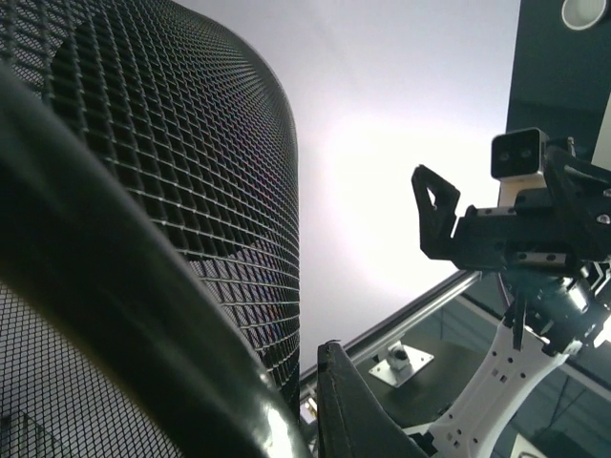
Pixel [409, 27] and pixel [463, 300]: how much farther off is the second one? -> 2332 mm
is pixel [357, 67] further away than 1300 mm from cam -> no
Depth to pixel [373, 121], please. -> 598 mm
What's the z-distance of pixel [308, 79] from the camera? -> 508 mm
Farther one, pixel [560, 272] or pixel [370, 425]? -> pixel [560, 272]
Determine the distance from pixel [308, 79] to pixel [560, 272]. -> 380 mm
